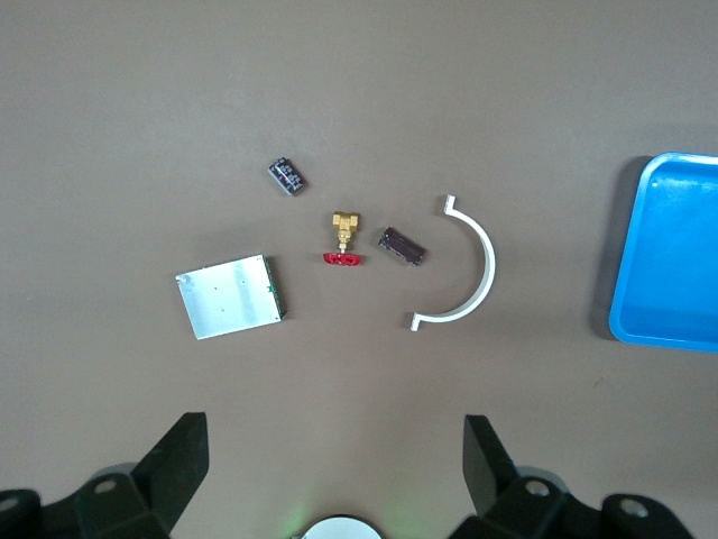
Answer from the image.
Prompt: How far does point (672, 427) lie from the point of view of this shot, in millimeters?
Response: 667 millimeters

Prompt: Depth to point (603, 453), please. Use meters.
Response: 0.680 meters

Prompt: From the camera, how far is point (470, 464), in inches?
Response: 5.6 inches

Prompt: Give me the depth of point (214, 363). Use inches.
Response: 26.6 inches

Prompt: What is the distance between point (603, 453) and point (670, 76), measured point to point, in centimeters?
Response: 55.5 centimeters

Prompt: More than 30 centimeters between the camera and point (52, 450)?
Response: Yes

